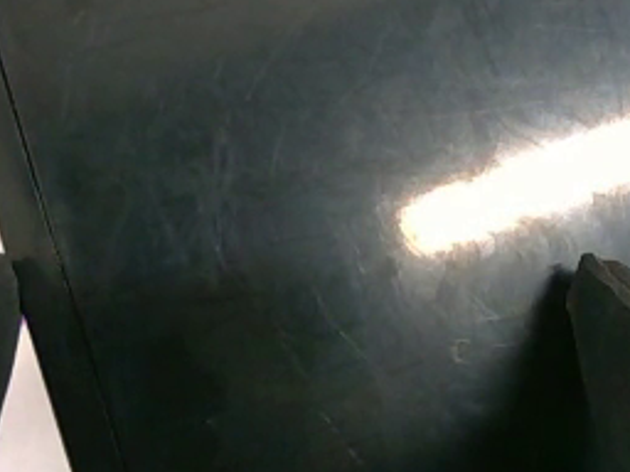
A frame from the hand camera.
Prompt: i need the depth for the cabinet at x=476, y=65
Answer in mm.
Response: 156 millimeters

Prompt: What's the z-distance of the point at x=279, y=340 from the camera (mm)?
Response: 152 millimeters

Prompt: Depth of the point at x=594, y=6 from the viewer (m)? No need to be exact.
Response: 0.16 meters

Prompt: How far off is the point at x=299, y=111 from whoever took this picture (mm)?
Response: 154 millimeters

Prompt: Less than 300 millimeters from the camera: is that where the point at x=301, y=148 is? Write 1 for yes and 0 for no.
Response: 1

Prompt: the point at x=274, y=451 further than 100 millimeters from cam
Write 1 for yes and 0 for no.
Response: 1

